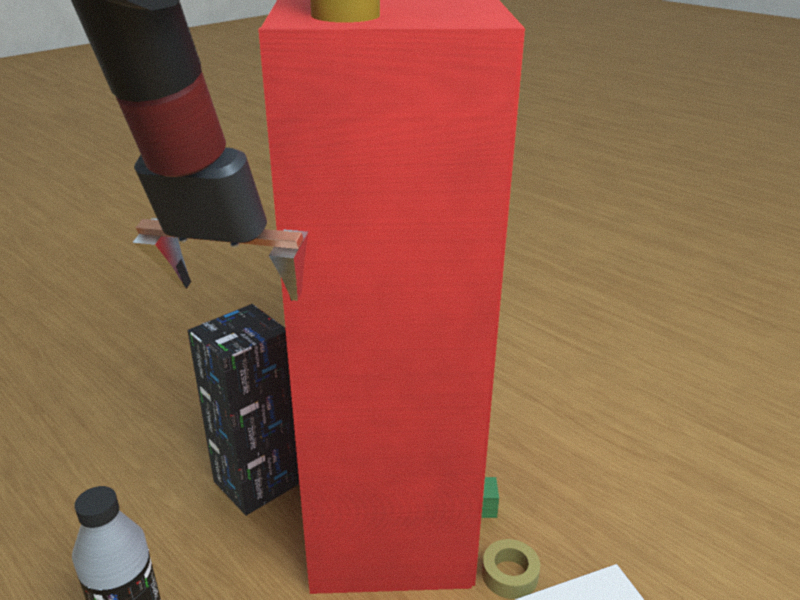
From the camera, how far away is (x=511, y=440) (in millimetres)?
864

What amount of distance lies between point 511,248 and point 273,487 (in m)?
0.669

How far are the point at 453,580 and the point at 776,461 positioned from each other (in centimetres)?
41.5

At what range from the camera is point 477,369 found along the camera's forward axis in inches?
21.92

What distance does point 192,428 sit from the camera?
0.879 m

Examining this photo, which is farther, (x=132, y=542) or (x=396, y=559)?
(x=396, y=559)

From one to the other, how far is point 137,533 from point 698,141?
1603 mm

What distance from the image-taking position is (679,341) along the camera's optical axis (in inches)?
40.98

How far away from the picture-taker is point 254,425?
0.719 metres

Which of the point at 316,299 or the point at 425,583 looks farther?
the point at 425,583

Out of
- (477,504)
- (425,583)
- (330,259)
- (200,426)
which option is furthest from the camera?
(200,426)

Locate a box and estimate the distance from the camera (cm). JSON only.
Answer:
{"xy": [246, 405], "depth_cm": 70.1}

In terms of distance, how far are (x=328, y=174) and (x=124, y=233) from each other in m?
0.967

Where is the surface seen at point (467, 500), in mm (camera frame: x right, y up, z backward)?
(58, -171, -629)

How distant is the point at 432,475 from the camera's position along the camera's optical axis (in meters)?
0.612

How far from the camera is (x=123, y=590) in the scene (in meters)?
0.576

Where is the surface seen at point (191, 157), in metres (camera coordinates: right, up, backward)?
(-0.106, 0.073, -0.376)

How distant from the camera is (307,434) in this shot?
583 mm
